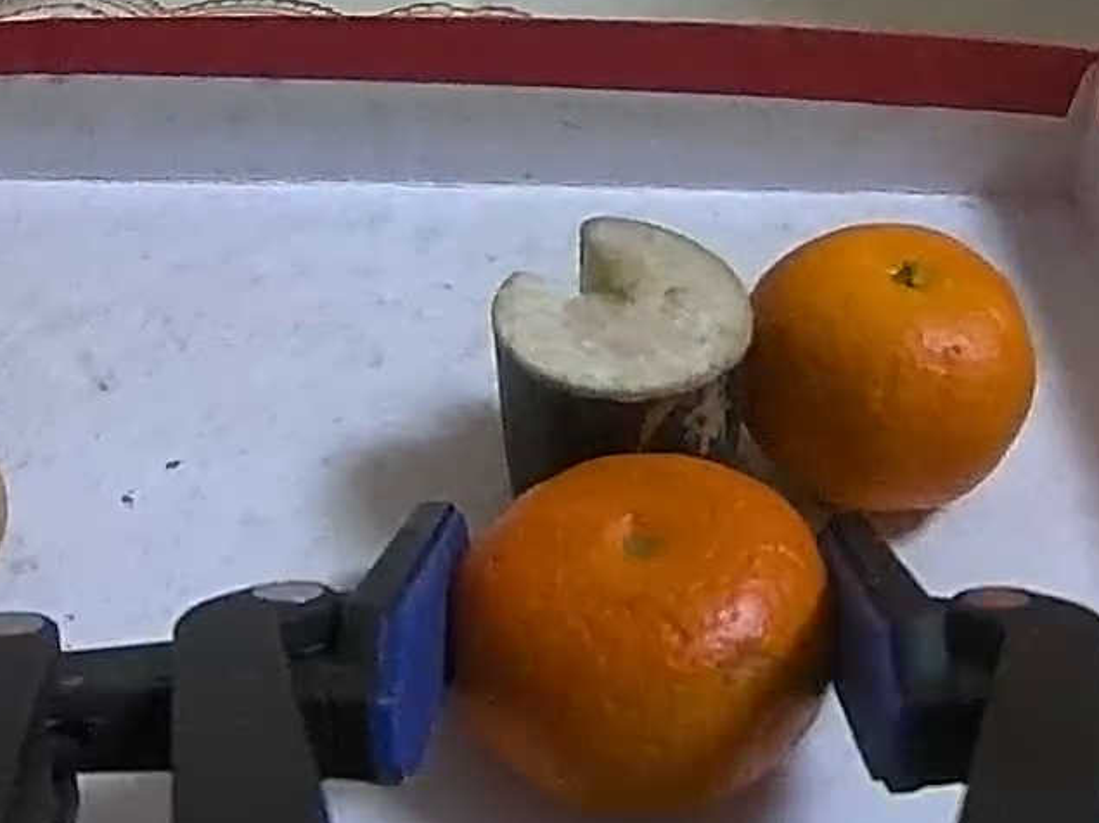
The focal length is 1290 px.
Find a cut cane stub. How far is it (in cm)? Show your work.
Position in the image: (625, 358)
Opposite edges: (497, 365), (750, 326)
Size in pixels = √((750 - 497)² + (365 - 326)²) = 256 px
Actual size ≈ 3.3 cm
Distance = focal length × actual size / size in pixels = 1290 × 3.3 / 256 = 16.6 cm
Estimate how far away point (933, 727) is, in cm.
9.5
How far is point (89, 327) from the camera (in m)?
0.212
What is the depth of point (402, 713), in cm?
9.9
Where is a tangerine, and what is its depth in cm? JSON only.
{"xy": [644, 631], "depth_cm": 12.3}
